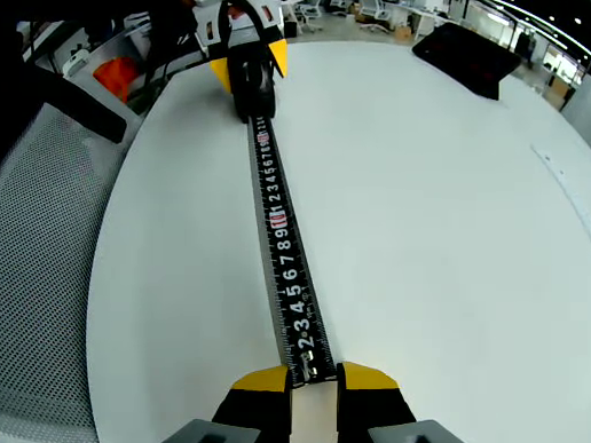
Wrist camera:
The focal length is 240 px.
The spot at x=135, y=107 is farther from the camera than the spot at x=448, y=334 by 40 in.
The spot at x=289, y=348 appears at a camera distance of 4 in.
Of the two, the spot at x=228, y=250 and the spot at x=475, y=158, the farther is the spot at x=475, y=158.
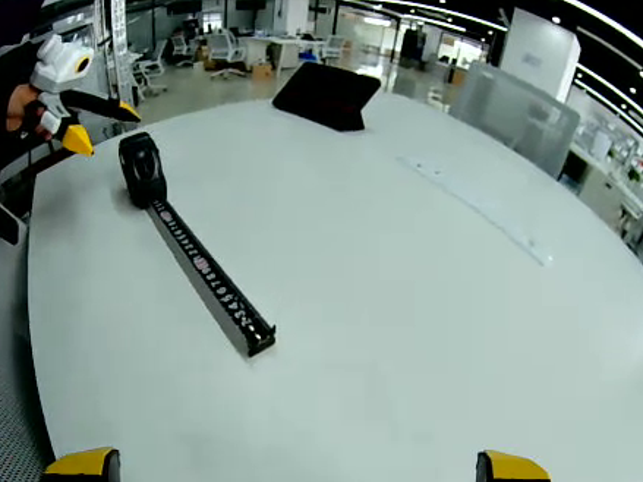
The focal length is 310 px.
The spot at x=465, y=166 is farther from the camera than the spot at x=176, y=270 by 12 in.
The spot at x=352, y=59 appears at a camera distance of 185 in.
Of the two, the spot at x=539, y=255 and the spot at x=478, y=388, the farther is the spot at x=539, y=255.
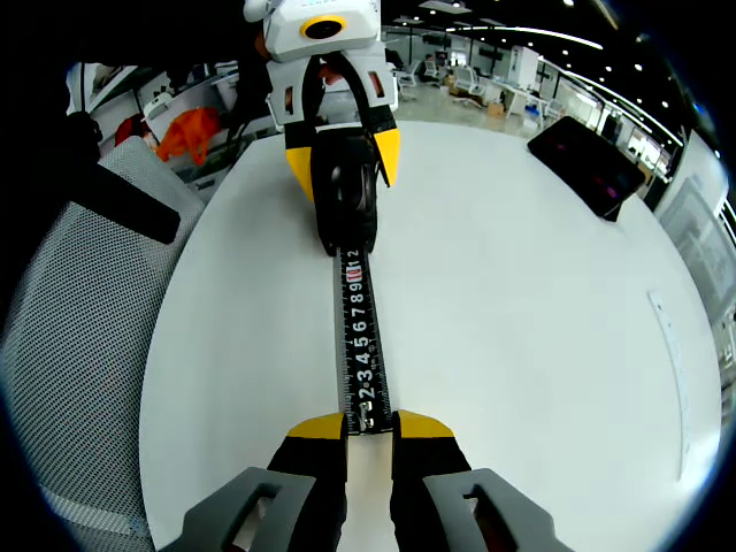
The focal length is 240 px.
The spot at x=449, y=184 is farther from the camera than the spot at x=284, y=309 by 3 in.
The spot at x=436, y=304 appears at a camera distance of 7 in.
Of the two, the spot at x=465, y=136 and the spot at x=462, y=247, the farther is the spot at x=465, y=136.
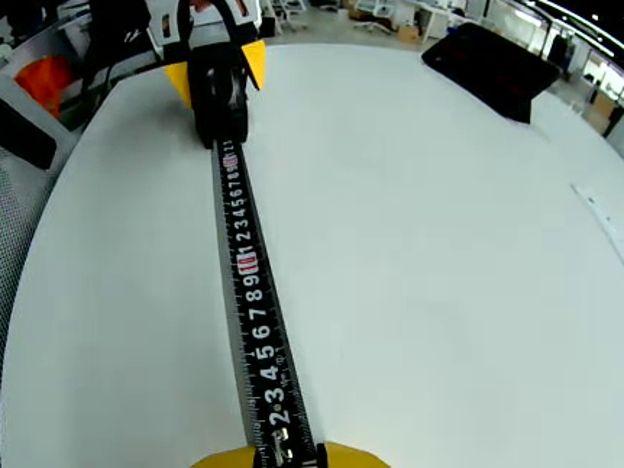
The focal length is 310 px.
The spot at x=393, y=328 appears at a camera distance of 6 in.
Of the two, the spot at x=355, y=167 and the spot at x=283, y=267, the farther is the spot at x=355, y=167.
